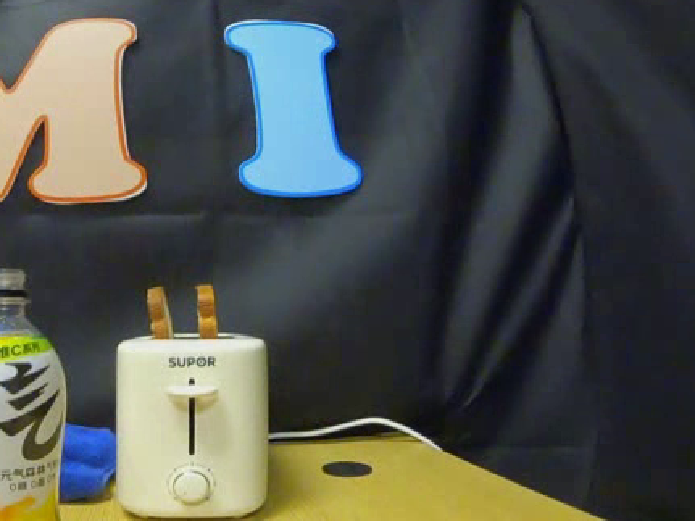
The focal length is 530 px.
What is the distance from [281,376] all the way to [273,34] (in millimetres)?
558

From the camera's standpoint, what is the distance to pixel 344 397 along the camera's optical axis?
2.256ft

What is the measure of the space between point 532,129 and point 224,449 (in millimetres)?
676

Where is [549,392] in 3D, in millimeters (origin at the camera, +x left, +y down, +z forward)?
(-323, 205, 729)

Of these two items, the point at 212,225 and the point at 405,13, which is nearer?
the point at 212,225

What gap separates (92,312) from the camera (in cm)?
60.6

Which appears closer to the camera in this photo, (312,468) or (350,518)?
(350,518)

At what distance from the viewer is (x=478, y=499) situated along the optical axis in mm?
456

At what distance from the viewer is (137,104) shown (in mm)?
647

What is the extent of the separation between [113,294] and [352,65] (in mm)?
514

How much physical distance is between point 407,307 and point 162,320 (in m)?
0.357

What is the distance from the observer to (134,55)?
0.654m

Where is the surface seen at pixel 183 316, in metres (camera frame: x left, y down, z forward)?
(0.210, 0.082, 0.634)

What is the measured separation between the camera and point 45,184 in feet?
1.969

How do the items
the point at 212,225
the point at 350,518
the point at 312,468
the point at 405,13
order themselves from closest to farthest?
the point at 350,518, the point at 312,468, the point at 212,225, the point at 405,13

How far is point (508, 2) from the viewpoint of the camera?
81.1 cm

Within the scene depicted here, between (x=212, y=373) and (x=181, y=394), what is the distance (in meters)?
0.031

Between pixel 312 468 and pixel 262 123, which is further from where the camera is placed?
pixel 262 123

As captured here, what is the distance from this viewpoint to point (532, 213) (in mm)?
738

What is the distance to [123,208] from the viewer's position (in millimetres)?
628

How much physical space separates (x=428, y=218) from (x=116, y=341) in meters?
0.464

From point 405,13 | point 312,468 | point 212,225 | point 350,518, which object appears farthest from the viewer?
point 405,13

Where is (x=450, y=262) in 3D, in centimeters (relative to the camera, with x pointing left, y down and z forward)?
(-14.9, 0.0, 73.0)
